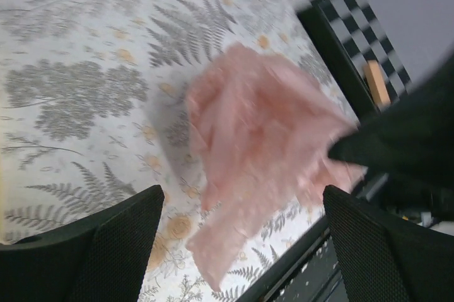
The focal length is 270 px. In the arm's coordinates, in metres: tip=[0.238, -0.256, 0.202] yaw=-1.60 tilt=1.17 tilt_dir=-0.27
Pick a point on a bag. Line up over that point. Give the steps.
Bag: pixel (257, 144)
Where the gripper would land: (164, 203)
Offset right in the picture ≈ 0.040 m
Offset up in the picture ≈ 0.042 m
Picture right, in the arm's axes = (cos(yaw), sin(yaw)) = (cos(-1.60), sin(-1.60)) = (-0.029, -1.000)
Picture up, in the arm's axes = (-sin(yaw), cos(yaw)) = (1.000, -0.029)
Move = offset right × picture right + offset up × picture up = 0.040 × (-0.029, -1.000) + 0.042 × (1.000, -0.029) = (0.041, -0.041) m
Goal = tip + move = (0.238, -0.256) + (0.041, -0.041) = (0.279, -0.297) m
Length of the move = √(0.041² + (-0.041)²) = 0.058 m
Lined up to begin with (within 0.02 m)? 0.058 ≥ 0.02, so no
